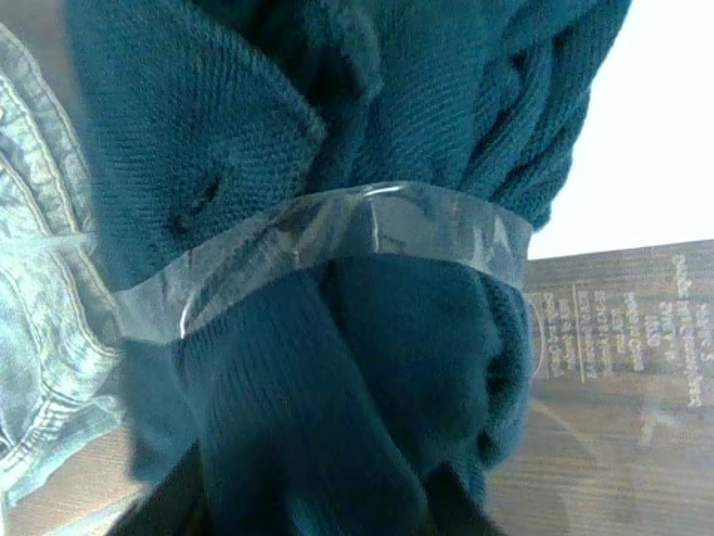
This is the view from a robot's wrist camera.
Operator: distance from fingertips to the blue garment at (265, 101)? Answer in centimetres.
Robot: 7.3 centimetres
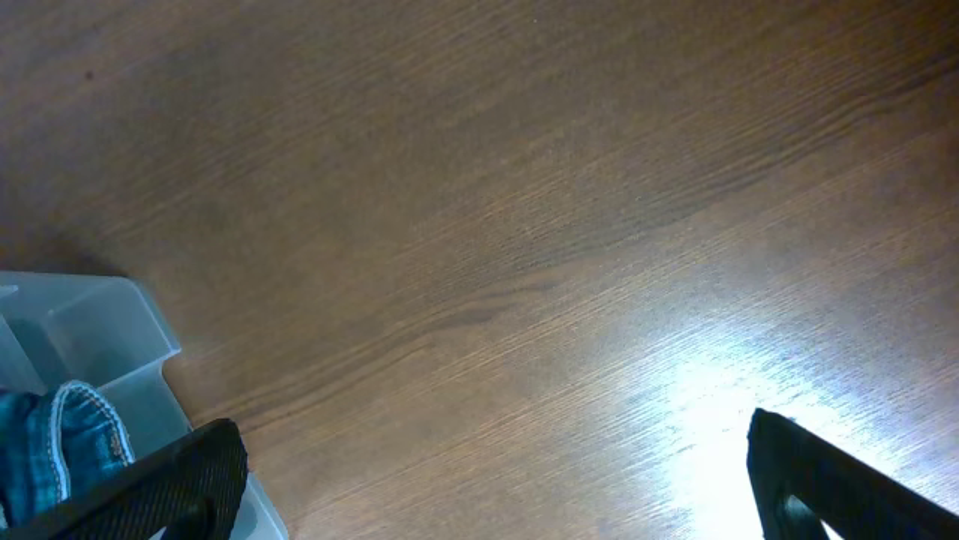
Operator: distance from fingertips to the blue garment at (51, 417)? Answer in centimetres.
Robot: 25.1 centimetres
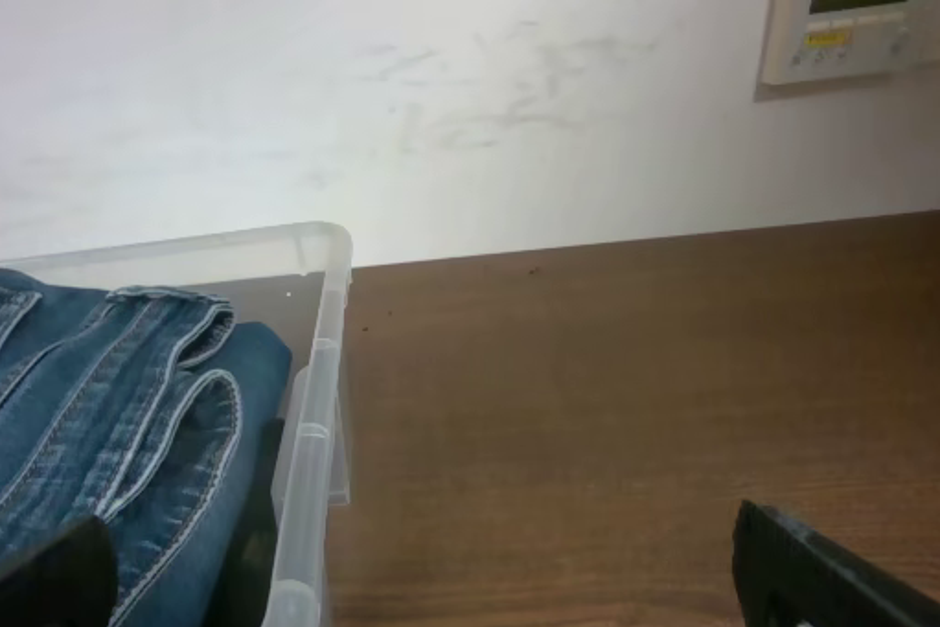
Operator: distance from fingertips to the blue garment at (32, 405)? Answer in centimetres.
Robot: 21.2 centimetres
